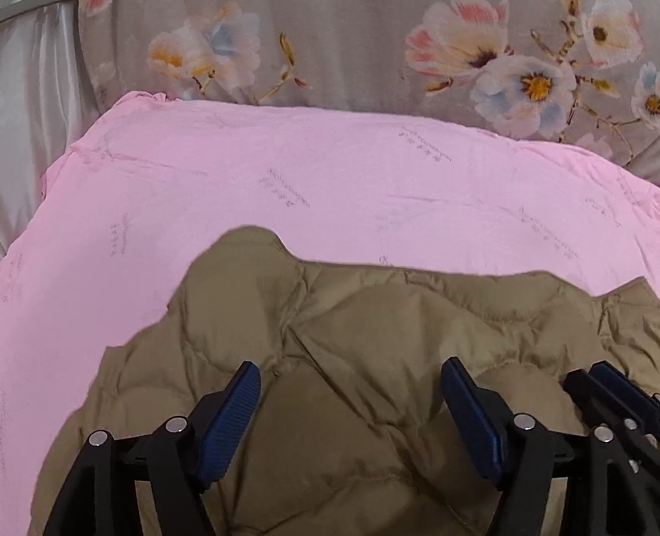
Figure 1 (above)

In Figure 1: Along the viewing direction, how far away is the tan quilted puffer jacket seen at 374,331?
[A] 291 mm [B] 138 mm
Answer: [B] 138 mm
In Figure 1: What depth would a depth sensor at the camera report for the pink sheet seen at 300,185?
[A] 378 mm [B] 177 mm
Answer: [A] 378 mm
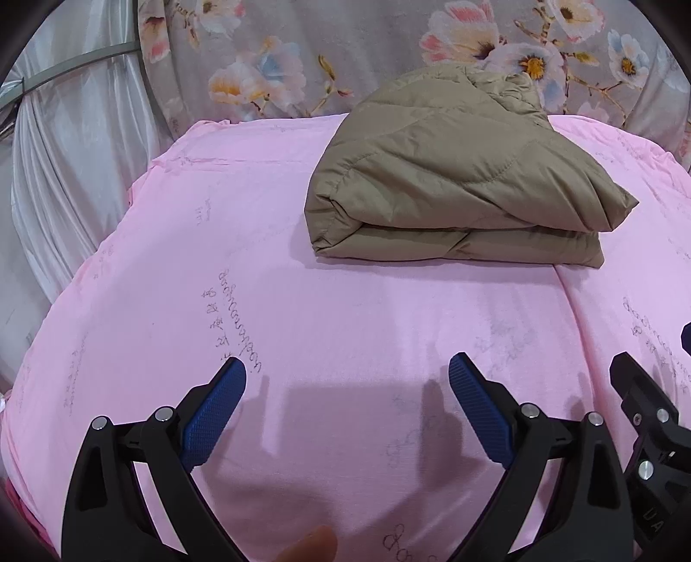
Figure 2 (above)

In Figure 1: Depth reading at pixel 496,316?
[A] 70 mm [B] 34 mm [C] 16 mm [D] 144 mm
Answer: [D] 144 mm
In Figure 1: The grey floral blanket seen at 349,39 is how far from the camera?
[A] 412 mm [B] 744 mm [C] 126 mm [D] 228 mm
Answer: [A] 412 mm
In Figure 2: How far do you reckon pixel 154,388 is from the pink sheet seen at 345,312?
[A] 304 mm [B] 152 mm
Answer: [B] 152 mm
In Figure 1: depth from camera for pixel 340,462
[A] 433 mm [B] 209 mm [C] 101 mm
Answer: [C] 101 mm
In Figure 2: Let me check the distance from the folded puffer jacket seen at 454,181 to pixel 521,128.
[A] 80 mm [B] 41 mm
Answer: [A] 80 mm
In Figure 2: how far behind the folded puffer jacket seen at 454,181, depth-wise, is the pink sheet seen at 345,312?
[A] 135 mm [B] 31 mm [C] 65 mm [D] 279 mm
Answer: [B] 31 mm
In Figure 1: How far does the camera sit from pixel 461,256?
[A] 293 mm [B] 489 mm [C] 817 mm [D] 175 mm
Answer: [A] 293 mm
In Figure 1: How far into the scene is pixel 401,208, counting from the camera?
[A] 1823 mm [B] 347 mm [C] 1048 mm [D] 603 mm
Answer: [B] 347 mm
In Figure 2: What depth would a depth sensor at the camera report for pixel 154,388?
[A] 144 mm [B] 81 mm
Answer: [A] 144 mm
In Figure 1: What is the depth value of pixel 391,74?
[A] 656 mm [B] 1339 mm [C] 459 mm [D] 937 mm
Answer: [C] 459 mm
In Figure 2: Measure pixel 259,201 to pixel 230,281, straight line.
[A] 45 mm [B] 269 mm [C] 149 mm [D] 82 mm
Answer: [C] 149 mm
